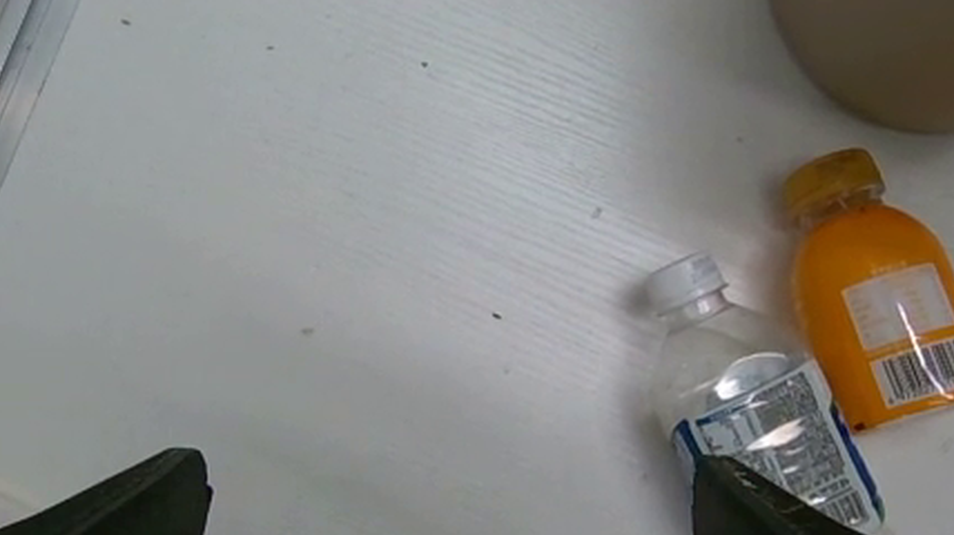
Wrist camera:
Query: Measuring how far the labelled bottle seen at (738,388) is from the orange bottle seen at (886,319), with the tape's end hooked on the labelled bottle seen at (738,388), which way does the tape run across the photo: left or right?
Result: right
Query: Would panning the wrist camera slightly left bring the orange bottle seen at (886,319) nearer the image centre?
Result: no
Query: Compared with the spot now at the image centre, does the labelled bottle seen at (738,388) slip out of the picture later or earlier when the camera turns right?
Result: later
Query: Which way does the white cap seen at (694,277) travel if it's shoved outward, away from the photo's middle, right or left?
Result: right
